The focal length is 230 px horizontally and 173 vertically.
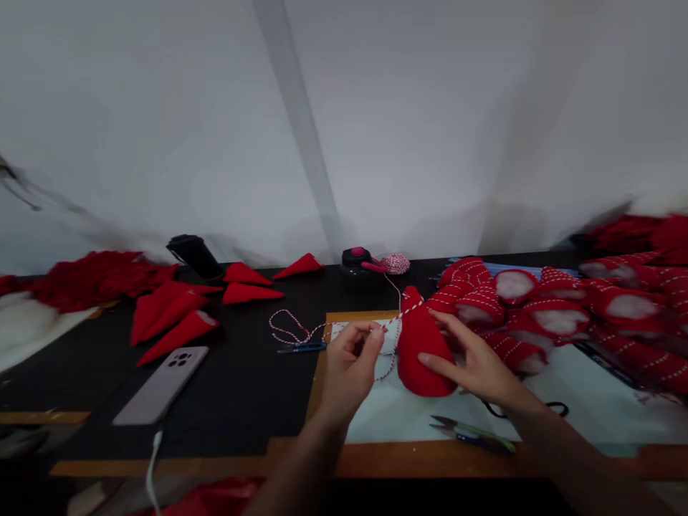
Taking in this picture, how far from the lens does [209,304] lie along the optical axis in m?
0.647

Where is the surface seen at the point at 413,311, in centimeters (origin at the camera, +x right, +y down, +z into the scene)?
(8.2, 8.4, 26.0)

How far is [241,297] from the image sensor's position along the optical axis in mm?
643

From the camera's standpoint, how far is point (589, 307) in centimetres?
36.2

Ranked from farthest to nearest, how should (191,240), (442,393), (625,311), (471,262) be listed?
(191,240) > (471,262) > (625,311) > (442,393)

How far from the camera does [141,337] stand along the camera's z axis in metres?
0.594

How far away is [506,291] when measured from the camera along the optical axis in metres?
0.438

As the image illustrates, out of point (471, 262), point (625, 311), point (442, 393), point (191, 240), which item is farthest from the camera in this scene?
point (191, 240)

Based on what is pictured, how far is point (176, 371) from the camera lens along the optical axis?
483mm

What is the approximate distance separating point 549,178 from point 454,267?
1.438 ft

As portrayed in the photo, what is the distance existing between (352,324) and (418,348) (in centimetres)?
8.5

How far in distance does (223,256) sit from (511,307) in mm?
939

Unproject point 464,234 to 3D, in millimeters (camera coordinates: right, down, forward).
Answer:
(373, -93, 667)

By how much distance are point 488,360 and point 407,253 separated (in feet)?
1.756

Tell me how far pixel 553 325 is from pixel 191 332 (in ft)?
2.425

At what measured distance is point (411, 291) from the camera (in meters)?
0.274

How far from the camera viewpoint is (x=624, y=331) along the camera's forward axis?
34.6cm

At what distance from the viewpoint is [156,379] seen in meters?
0.477

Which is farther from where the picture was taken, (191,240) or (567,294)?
(191,240)

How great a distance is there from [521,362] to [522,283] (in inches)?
7.43

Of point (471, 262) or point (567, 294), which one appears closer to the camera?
point (567, 294)

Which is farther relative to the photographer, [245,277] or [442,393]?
[245,277]

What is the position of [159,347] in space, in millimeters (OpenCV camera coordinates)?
(-399, 259, 532)
